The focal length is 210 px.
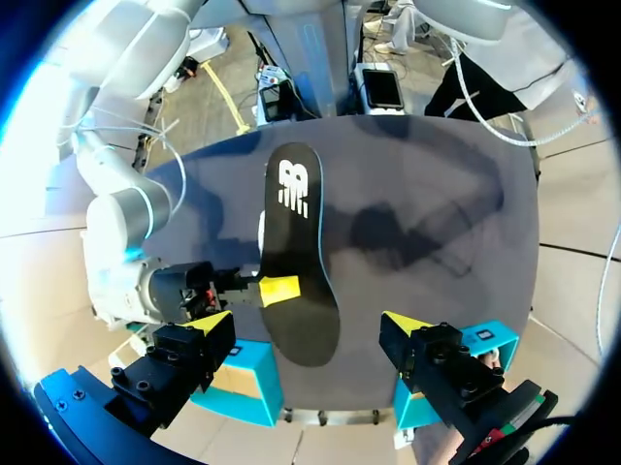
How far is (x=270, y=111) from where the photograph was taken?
3.164ft

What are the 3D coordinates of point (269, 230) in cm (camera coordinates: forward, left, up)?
(20.6, 4.0, 0.7)

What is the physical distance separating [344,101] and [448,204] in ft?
2.429

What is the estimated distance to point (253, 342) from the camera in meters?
0.577

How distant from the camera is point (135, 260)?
218 mm

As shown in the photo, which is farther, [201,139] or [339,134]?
[201,139]

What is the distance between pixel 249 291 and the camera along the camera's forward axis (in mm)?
191

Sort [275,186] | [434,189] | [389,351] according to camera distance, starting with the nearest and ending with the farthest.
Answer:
1. [389,351]
2. [275,186]
3. [434,189]

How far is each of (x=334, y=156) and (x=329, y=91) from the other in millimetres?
472

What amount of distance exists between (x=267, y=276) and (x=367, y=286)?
0.369m

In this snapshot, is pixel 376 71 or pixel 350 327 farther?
pixel 376 71

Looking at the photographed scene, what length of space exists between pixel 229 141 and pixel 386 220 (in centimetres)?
51.2

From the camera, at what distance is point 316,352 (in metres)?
0.218

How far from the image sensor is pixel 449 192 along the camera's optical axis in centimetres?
45.1

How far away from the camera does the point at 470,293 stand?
1.490 feet

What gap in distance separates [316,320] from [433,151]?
523 millimetres

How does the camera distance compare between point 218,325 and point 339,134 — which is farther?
point 339,134

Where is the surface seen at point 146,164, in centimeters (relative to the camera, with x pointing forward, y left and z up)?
(157.1, 173.2, 78.1)

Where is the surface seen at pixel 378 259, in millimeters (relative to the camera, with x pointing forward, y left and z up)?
(501, -179, -55)

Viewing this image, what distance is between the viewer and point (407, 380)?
0.062 m

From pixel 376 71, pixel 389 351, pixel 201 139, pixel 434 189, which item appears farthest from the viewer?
pixel 201 139

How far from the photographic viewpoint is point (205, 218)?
0.583m

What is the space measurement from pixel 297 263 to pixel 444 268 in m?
0.469
